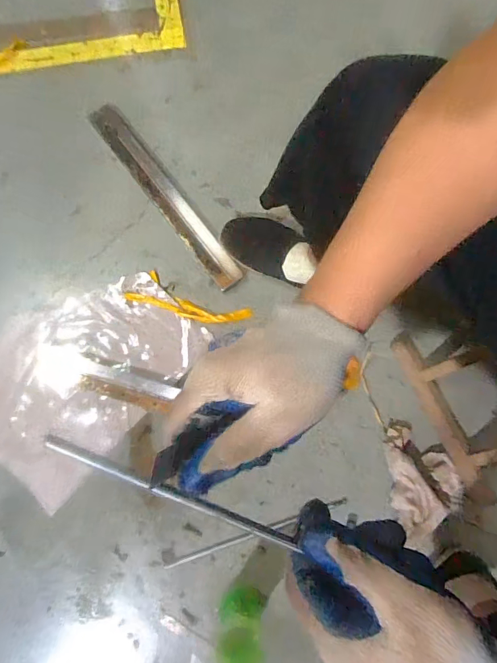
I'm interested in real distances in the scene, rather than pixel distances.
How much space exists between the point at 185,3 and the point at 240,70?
200mm

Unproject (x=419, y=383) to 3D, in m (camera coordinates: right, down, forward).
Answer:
(0.303, 0.092, 0.762)

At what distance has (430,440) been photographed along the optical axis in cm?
76.2

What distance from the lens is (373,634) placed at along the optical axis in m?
0.240

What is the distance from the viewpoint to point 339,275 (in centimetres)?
26.1

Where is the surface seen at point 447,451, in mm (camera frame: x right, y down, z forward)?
(347, 208, 749)

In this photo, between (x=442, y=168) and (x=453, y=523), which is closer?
(x=442, y=168)

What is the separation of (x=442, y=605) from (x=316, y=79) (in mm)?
951

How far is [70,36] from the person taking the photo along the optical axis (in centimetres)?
91.5

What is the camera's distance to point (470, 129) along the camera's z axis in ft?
0.825

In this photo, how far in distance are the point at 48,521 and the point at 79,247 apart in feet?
1.608

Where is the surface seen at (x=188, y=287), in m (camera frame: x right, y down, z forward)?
(-0.112, -0.082, 0.804)

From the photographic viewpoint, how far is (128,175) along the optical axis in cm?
83.9

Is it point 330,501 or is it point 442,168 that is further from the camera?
point 330,501

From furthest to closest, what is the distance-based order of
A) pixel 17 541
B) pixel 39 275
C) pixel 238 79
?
pixel 238 79 > pixel 39 275 > pixel 17 541

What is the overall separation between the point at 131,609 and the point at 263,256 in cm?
64.3

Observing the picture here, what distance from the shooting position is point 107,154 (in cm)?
85.0

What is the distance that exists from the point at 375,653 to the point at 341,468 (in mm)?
550

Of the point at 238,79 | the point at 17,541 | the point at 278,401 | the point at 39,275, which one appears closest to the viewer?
the point at 278,401

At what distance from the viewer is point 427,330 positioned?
2.617ft

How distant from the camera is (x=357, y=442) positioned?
78.0 cm

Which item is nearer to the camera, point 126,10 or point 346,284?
point 346,284

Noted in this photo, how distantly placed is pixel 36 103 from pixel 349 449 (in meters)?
0.910
